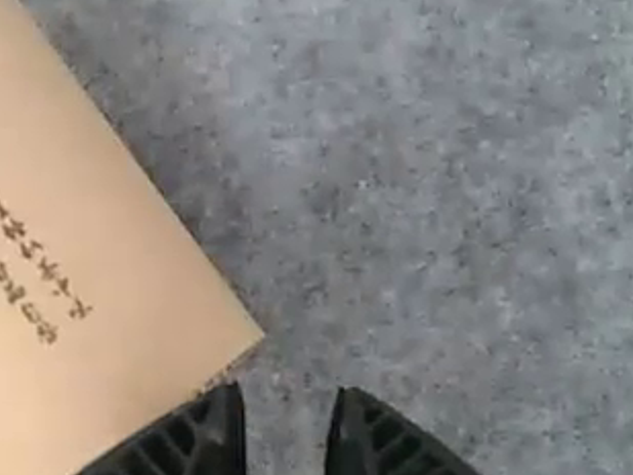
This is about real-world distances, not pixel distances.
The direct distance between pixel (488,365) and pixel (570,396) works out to 15 mm.
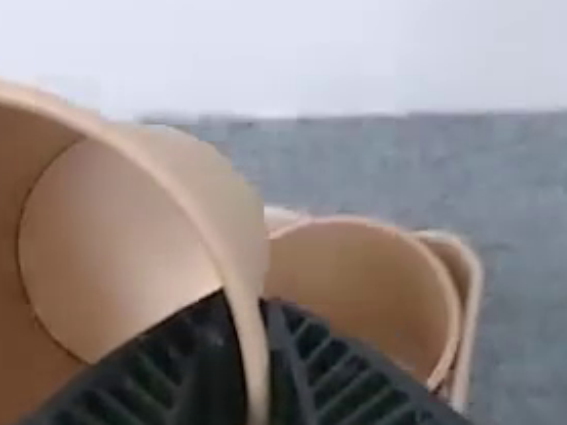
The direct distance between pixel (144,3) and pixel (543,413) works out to 301 mm.
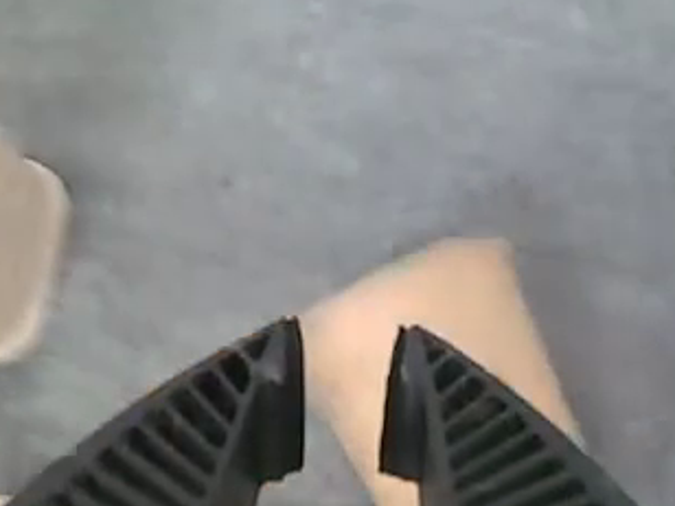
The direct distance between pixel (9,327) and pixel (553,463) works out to 262 mm.
